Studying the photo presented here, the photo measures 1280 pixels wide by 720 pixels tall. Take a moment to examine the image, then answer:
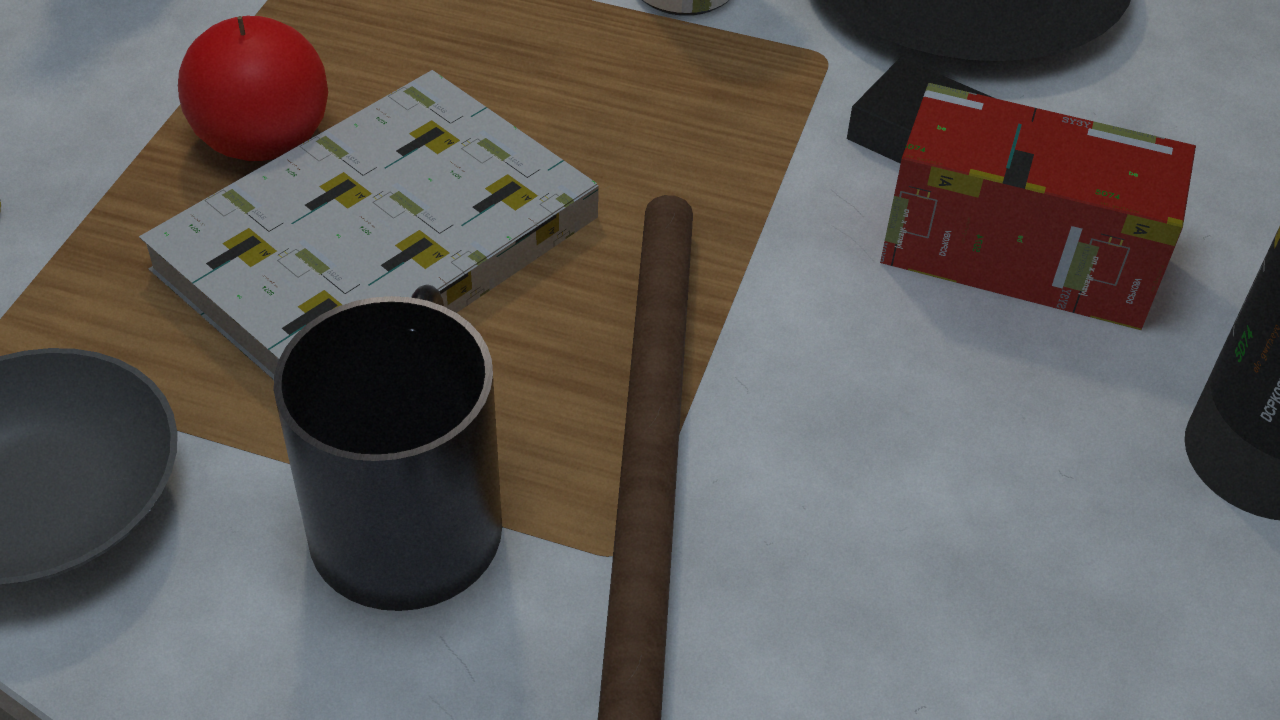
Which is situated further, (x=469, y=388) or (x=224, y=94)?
(x=224, y=94)

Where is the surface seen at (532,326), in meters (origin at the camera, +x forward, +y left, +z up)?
(0.767, 0.053, 0.017)

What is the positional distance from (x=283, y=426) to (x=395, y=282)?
167mm

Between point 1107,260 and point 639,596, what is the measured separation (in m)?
0.294

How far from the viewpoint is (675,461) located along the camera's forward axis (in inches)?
27.26

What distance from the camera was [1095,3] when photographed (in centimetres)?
93.9

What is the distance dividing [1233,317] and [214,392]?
1.661 ft

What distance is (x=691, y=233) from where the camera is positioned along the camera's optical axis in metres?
0.794

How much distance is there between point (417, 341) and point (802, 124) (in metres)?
0.318

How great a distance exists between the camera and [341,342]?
0.641 meters

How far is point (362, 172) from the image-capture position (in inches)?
31.62

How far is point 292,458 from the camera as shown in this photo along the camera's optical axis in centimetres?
60.9

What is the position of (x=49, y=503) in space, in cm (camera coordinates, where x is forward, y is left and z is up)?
(68.3, 26.0, -6.3)

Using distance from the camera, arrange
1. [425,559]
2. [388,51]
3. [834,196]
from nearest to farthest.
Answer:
[425,559] → [834,196] → [388,51]

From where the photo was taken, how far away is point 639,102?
34.82 inches

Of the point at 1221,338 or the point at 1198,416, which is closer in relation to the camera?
the point at 1198,416

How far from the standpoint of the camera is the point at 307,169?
80.3 centimetres
